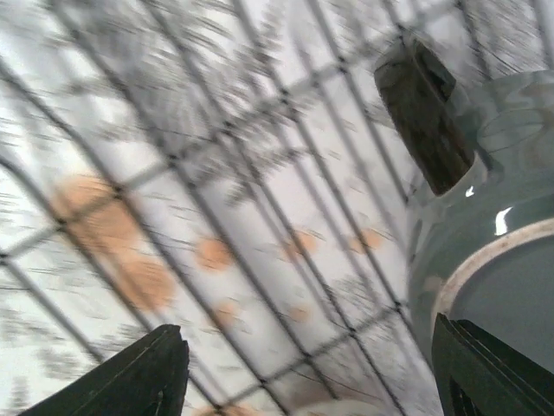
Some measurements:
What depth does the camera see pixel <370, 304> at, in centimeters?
20.6 cm
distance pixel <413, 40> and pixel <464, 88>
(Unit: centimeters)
3.5 cm
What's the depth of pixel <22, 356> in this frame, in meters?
0.203 m
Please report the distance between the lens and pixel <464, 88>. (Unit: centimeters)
17.4 cm
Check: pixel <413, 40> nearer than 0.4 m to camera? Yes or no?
yes
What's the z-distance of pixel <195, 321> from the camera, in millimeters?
203 mm
